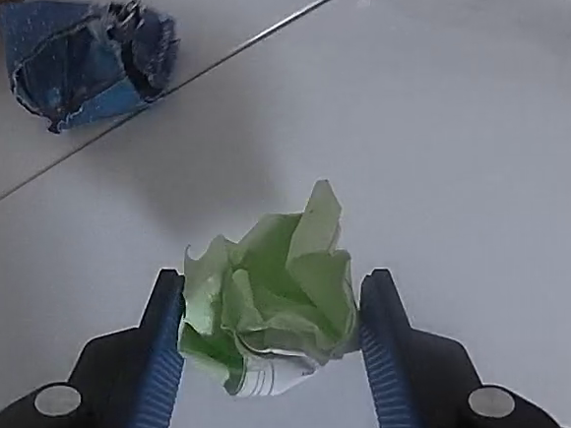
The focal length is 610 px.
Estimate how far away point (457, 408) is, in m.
0.075
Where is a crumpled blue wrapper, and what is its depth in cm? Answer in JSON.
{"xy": [87, 60], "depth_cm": 16.2}
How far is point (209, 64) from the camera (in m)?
0.180
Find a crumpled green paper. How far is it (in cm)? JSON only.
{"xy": [274, 300], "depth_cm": 10.0}
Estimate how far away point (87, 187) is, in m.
0.173
